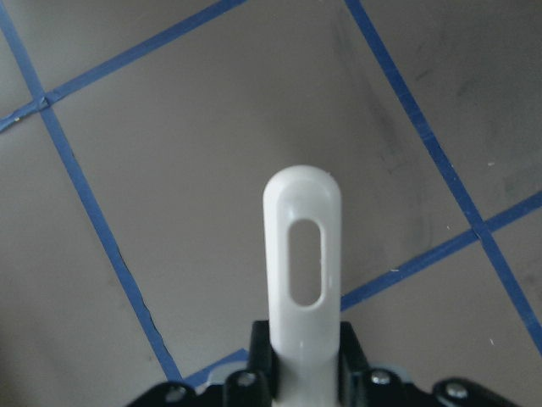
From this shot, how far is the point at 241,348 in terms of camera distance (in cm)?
28.4

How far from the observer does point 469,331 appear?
0.914 ft

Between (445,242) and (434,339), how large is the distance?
7.0 cm

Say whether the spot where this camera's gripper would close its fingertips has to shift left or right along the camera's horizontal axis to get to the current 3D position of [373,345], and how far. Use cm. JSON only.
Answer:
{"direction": "right", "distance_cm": 6.0}

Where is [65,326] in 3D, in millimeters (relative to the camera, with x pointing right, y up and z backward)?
(-153, -90, -290)

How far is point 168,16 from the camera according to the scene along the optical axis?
0.297m

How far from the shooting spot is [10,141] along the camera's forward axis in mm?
298

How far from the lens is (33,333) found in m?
0.291

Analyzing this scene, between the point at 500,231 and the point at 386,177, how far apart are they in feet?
0.294

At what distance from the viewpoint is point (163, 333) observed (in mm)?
287

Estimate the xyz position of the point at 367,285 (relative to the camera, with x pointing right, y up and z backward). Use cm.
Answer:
(6.8, -5.8, -28.2)

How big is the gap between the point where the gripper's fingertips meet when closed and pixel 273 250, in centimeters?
5.4

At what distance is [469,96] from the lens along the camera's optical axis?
28.5 centimetres

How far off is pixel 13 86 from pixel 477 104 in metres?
0.348

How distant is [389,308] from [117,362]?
7.96 inches

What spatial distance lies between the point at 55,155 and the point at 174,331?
0.522 feet

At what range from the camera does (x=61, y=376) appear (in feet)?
0.946

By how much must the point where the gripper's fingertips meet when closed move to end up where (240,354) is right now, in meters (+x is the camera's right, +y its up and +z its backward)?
(-0.035, -0.050, -0.124)

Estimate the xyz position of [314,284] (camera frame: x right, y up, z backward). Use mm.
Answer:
(30, -56, -278)

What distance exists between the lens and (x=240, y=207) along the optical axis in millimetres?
288

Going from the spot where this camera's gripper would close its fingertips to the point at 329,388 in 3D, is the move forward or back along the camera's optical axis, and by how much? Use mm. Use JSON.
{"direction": "back", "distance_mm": 23}

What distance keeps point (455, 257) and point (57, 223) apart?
29.3 centimetres
